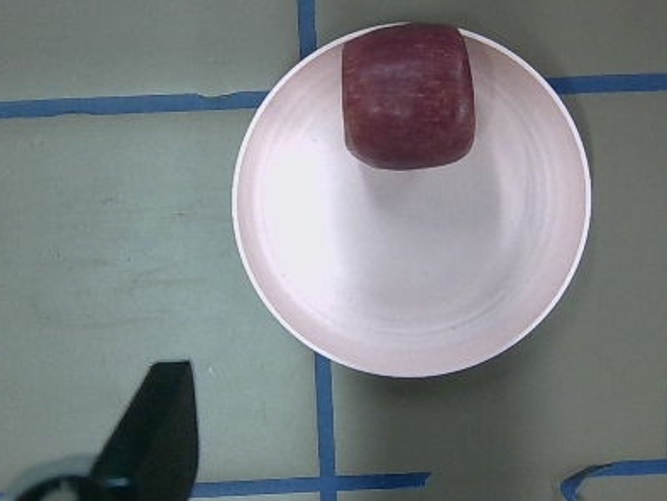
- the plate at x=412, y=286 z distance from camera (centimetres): 46.5
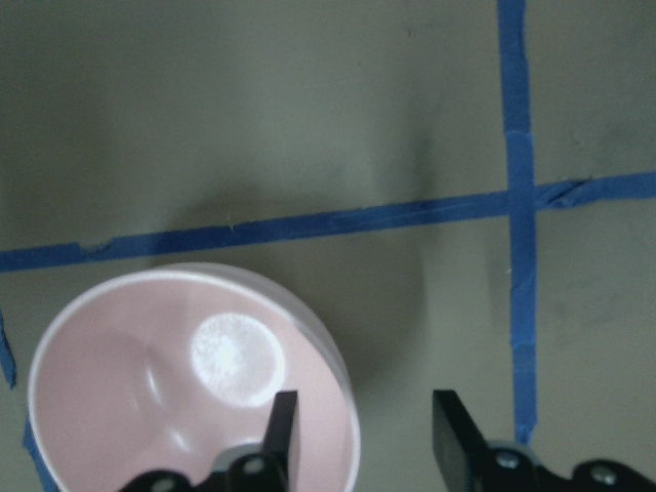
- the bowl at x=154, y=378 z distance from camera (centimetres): 21.2
